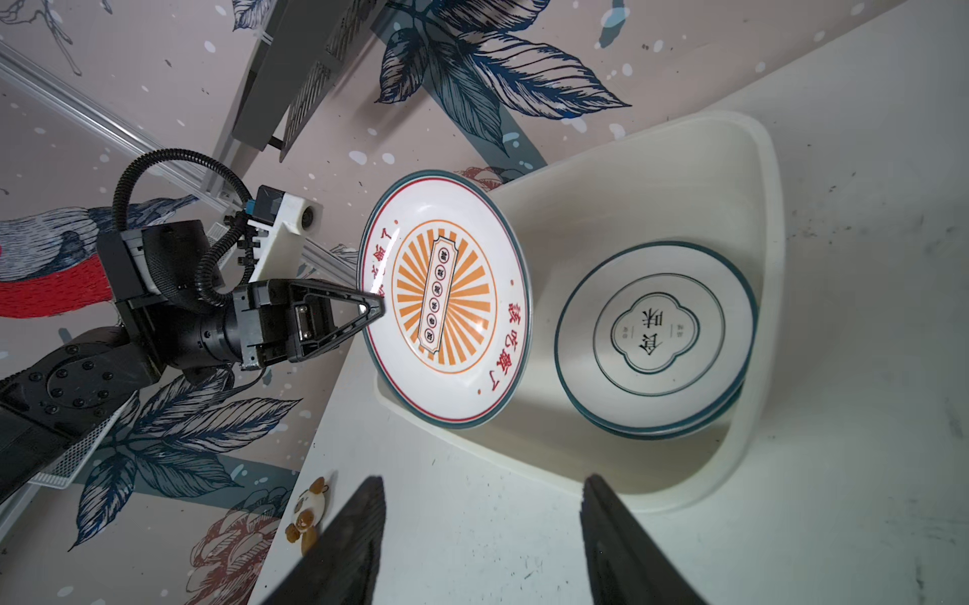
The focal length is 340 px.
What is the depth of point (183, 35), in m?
0.51
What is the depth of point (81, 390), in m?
0.25
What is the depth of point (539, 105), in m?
0.49
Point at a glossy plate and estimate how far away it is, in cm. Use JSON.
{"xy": [442, 263], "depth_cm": 25.7}
